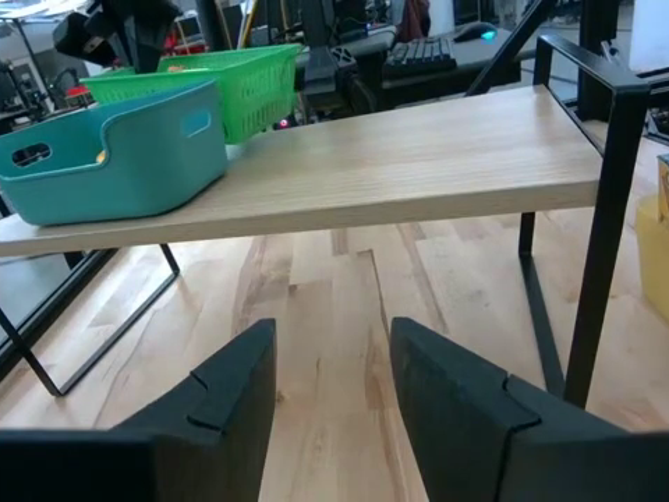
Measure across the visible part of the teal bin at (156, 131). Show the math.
Actual span: about 14.5 cm
Edges: (3, 188), (224, 138)
Span in pixels = sqrt((224 - 3)^2 + (188 - 138)^2) = 227 px
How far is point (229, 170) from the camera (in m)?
0.319
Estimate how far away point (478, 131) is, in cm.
26.1
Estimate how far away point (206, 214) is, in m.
0.254
